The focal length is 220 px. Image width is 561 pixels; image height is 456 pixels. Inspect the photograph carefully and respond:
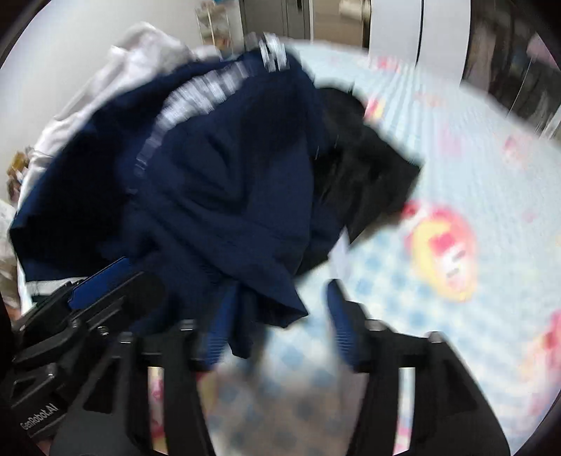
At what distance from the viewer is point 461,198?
0.23 metres

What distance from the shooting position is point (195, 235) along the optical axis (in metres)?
0.12

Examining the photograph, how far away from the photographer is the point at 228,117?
0.13m

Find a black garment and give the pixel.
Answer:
[365, 168]

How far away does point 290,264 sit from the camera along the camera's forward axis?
143 mm

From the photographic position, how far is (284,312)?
0.468ft

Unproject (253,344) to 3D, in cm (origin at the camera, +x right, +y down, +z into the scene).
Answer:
(-2.0, 8.9, 14.9)

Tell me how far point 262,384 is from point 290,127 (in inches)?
7.90

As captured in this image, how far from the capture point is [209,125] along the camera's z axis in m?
0.12

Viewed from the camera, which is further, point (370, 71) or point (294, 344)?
point (370, 71)

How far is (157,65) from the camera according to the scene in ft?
0.53

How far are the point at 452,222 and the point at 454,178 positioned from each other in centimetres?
11.7

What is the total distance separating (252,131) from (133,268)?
12.6 cm

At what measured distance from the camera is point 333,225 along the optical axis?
0.18 metres

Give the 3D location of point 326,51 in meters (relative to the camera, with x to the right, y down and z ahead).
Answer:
(0.228, -0.842, 0.751)

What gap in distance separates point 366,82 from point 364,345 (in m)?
0.69

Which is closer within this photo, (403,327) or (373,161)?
(403,327)

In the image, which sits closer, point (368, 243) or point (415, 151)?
point (368, 243)
